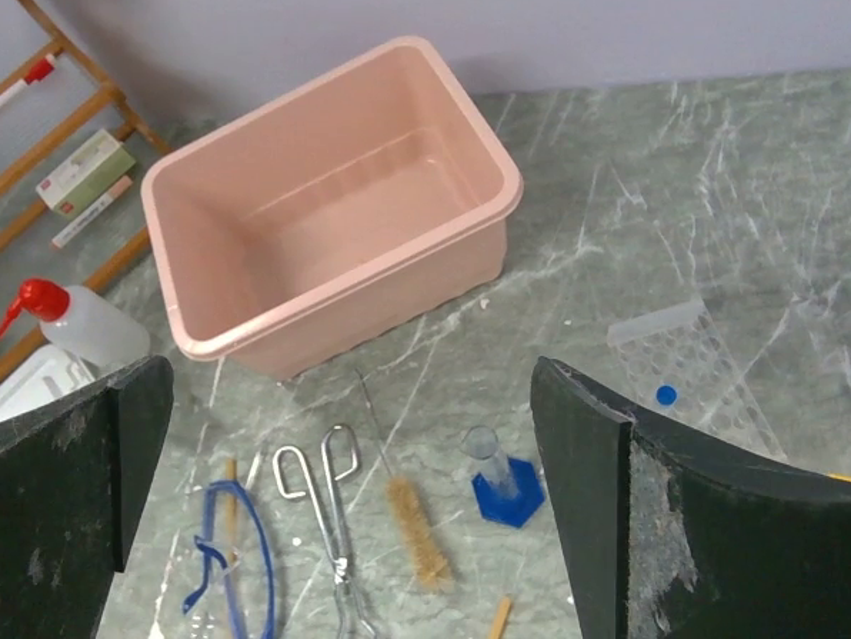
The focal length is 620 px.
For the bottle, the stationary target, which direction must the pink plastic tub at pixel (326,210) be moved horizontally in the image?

left

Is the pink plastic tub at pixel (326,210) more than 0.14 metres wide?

yes

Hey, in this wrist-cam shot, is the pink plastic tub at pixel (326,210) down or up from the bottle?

up

